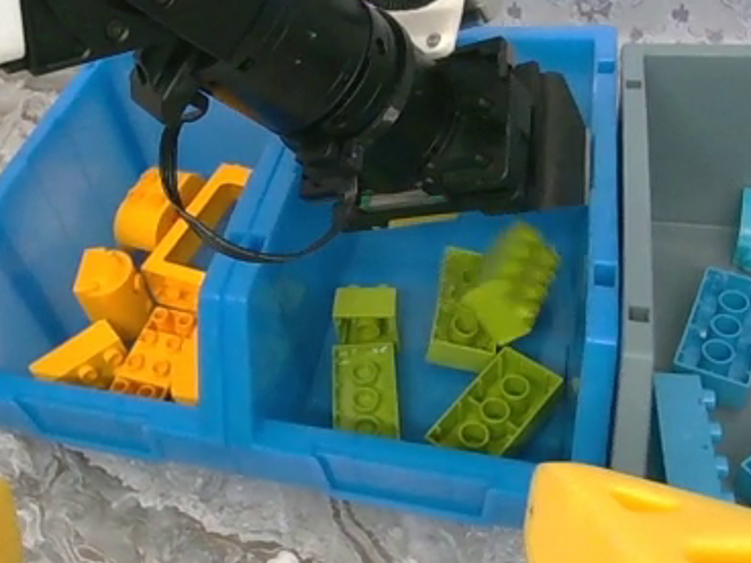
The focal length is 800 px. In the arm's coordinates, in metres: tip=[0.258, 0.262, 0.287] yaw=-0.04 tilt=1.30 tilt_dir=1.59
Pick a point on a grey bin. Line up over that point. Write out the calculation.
Grey bin: at (635, 227)
Going straight down, the gripper lands: below the picture
Gap right in the picture ~ 0.114 m
Gap up in the picture ~ 0.179 m
Picture right, in the arm's axes = (cos(yaw), sin(yaw)) = (cos(-0.04), sin(-0.04)) = (0.999, -0.040)
Picture up, in the arm's axes = (-sin(yaw), cos(yaw)) = (0.040, 0.999)
Move = gap right * picture right + gap up * picture up = 0.114 * (0.999, -0.040) + 0.179 * (0.040, 0.999) = (0.121, 0.174) m
Goal = tip + move = (0.258, 0.262) + (0.121, 0.174) = (0.379, 0.436) m
Distance to move = sqrt(0.121**2 + 0.174**2) = 0.212 m
Lined up to begin with (within 0.02 m)? 0.212 >= 0.02, so no
